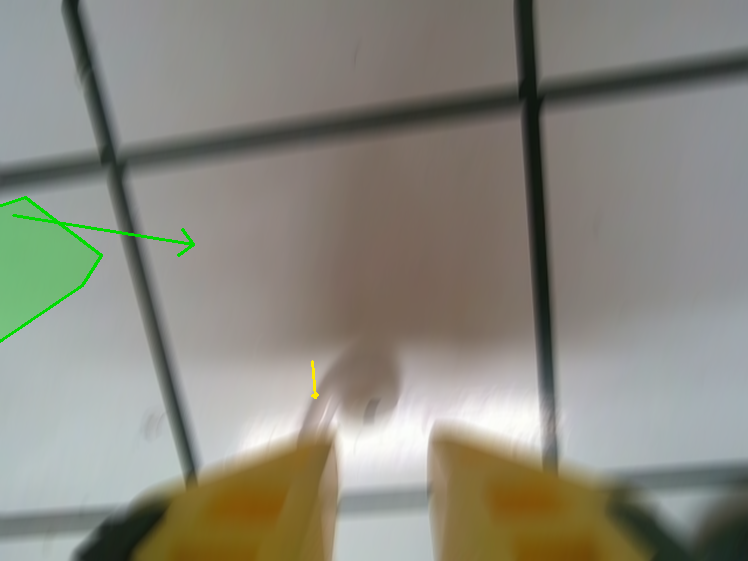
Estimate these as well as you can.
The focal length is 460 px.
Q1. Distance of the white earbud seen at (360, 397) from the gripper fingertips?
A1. 2.9 cm

